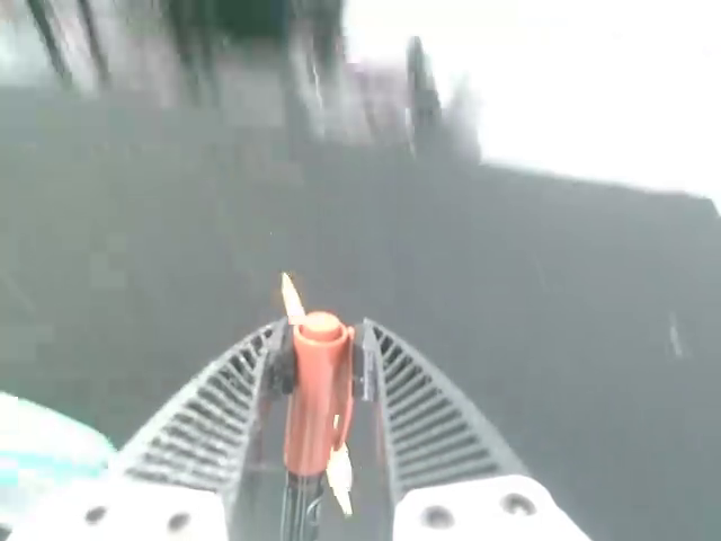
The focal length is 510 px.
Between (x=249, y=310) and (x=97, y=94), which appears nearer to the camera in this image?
(x=249, y=310)

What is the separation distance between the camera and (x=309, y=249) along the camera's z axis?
0.441 meters

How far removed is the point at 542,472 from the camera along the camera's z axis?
34.4 centimetres

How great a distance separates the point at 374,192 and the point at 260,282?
0.510 ft

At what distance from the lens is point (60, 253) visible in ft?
1.324

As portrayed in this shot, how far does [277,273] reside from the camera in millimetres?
420

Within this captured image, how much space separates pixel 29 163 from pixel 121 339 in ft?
0.708

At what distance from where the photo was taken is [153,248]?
419 mm

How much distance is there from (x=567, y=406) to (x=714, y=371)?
5.67 inches

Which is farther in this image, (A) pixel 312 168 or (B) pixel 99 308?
(A) pixel 312 168

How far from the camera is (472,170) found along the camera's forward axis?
542 millimetres

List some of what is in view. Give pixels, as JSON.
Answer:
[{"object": "orange pen", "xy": [310, 407]}]

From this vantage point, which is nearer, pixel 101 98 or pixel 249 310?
pixel 249 310

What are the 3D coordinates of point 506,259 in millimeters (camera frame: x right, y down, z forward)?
(138, -3, 465)

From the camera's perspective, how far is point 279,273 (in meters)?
0.421

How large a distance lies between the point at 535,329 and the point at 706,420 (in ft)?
0.457

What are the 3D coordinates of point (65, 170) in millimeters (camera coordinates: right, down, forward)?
(-259, -83, 463)

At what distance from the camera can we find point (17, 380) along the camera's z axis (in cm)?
33.5
